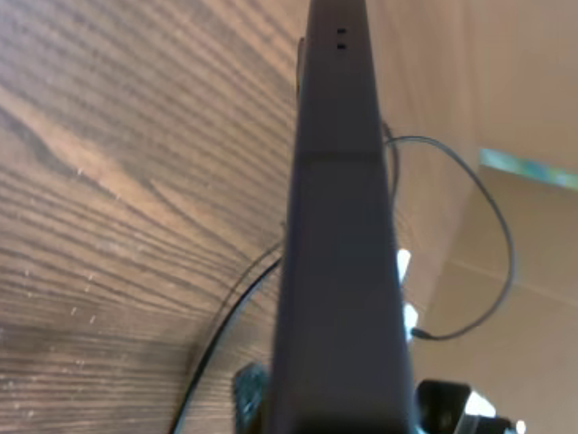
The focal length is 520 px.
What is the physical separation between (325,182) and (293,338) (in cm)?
2.7

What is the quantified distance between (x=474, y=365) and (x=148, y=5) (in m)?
0.906

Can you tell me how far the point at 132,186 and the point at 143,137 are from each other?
0.073 feet

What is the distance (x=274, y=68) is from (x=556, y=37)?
464 millimetres

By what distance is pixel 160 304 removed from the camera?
27.5cm

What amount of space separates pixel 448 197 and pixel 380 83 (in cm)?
44.5

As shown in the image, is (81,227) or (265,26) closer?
(81,227)

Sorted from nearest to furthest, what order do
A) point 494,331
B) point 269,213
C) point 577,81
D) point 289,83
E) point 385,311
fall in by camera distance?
1. point 385,311
2. point 289,83
3. point 269,213
4. point 577,81
5. point 494,331

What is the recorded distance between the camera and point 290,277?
2.71 inches

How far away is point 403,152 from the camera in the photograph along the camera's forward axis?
0.547 m

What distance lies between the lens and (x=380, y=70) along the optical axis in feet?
1.402

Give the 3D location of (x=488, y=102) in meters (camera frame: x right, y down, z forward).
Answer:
(0.326, -0.188, 0.809)

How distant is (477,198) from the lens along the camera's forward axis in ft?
3.321

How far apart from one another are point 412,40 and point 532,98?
371 millimetres

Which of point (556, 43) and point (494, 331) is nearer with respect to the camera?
point (556, 43)

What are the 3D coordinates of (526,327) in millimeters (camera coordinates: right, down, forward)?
(440, 204, 917)

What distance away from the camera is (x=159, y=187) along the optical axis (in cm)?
24.7

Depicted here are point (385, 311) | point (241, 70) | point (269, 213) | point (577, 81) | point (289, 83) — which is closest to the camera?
point (385, 311)

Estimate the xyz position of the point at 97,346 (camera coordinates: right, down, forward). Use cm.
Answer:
(-8.7, 5.9, 24.5)

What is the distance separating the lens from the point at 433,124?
0.619 meters

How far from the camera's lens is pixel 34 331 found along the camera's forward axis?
213 mm

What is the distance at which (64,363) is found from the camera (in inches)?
9.10
